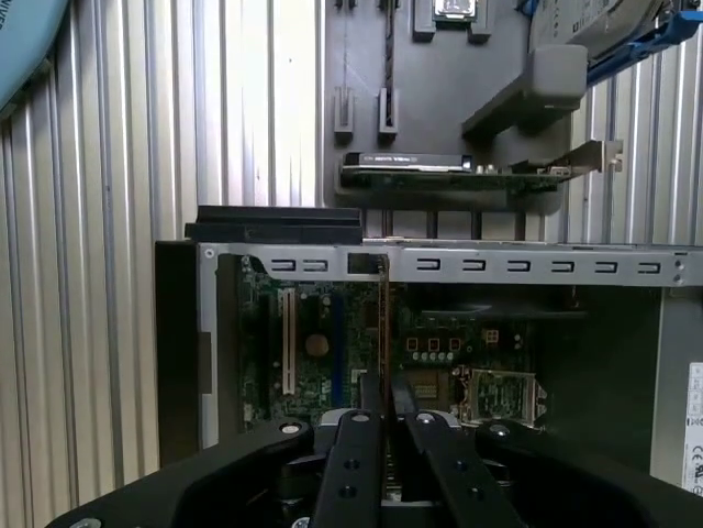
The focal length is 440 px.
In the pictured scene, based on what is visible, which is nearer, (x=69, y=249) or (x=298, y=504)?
(x=298, y=504)

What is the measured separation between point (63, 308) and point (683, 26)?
0.472 meters

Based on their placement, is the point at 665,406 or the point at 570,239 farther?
the point at 570,239

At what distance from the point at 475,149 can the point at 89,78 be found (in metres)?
0.327

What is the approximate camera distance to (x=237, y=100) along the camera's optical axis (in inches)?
14.30

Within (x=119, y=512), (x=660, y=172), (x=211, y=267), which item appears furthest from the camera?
(x=660, y=172)

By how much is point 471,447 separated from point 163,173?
34.7 cm

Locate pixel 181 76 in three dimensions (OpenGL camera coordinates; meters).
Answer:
(-0.143, 0.161, -0.360)

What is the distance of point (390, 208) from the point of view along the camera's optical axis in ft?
1.223

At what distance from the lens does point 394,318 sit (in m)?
0.368

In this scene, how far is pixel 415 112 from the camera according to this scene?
362 millimetres

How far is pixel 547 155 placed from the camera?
37.2 cm

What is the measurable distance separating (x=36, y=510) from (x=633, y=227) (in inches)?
23.38

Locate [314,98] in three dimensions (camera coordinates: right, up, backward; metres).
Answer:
(-0.032, 0.144, -0.366)

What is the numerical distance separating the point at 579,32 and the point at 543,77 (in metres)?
0.095

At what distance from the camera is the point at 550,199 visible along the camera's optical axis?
1.243 feet

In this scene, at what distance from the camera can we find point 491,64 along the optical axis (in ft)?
1.182

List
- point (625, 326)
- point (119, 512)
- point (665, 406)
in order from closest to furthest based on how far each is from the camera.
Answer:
point (119, 512)
point (665, 406)
point (625, 326)

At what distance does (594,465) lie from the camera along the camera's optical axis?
0.299 ft

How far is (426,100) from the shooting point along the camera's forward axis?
36.1 centimetres

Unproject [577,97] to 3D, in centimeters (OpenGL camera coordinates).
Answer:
(12.1, 9.3, -23.2)

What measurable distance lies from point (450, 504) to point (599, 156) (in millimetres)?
246

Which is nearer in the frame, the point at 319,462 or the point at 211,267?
the point at 319,462
